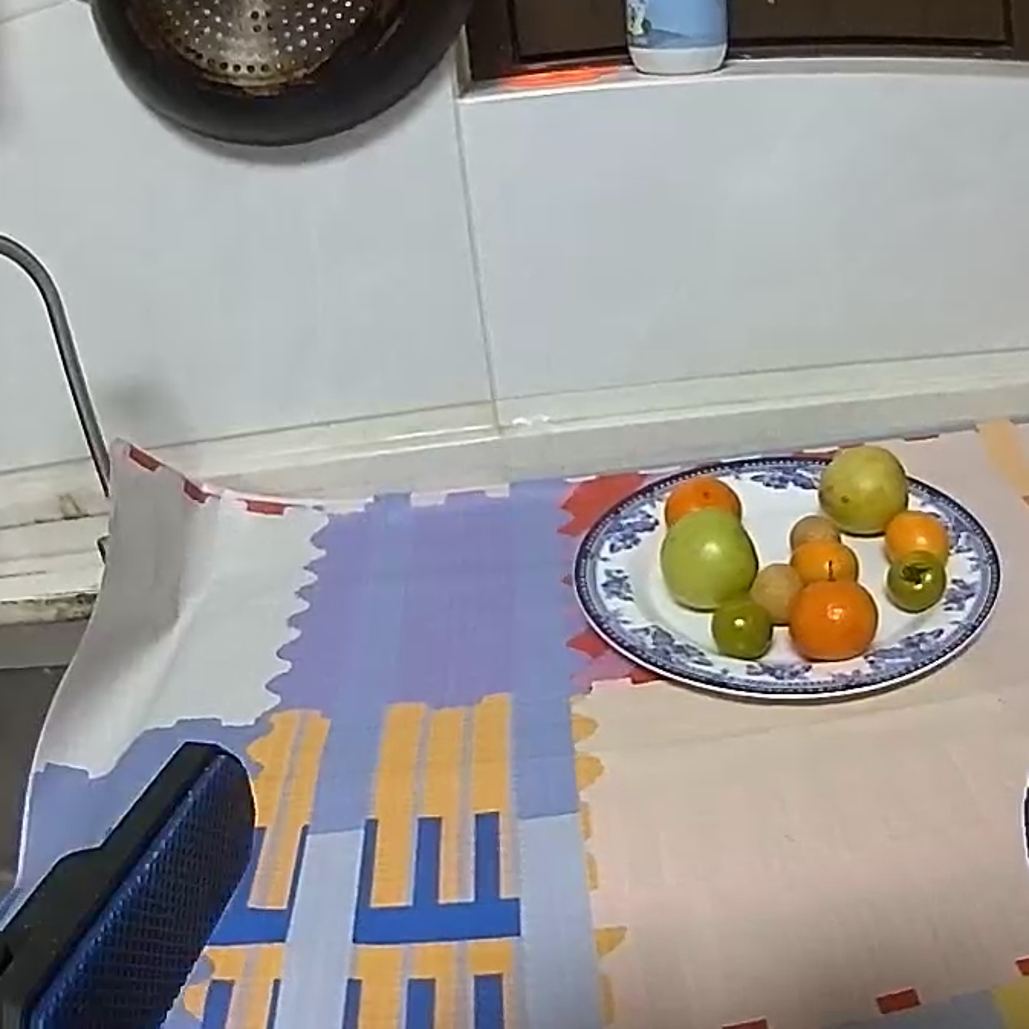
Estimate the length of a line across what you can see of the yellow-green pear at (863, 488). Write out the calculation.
Actual size ≈ 4.9 cm
Opposite edges: (830, 520), (897, 457)
Size in the image = √((897 − 830)² + (520 − 457)²) = 92 px
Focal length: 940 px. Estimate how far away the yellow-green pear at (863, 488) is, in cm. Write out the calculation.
Depth = focal length × actual size ÷ size in the image = 940 × 4.9 ÷ 92 = 50.1 cm
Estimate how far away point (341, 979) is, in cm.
27.6
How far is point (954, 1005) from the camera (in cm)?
25.2
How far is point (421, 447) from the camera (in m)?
0.558
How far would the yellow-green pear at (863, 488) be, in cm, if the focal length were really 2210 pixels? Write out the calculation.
Depth = focal length × actual size ÷ size in the image = 2210 × 4.9 ÷ 92 = 117.7 cm
